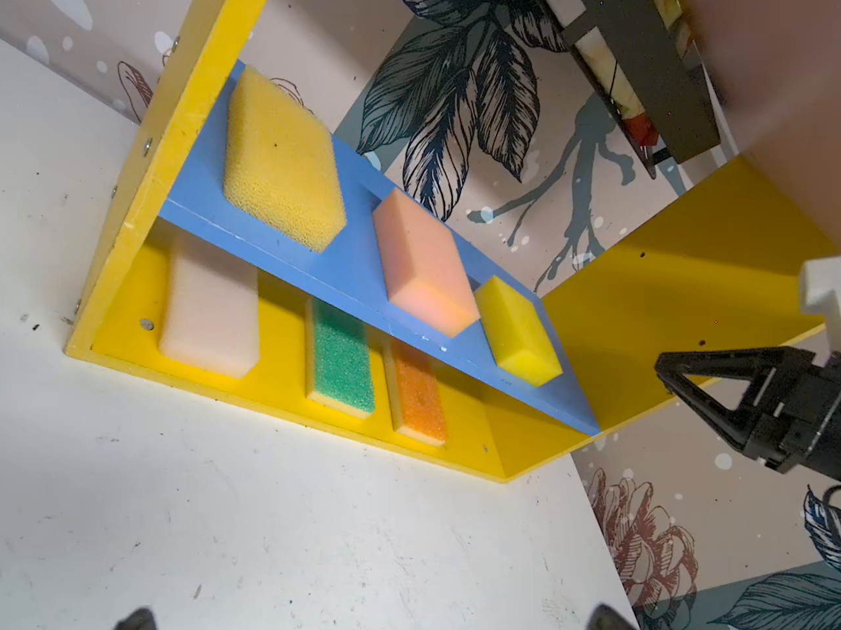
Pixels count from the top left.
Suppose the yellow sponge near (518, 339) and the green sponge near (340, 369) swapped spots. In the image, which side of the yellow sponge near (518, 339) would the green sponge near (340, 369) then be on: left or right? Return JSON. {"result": "right"}
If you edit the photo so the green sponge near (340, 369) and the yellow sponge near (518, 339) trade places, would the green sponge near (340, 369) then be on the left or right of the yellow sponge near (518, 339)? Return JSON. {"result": "right"}
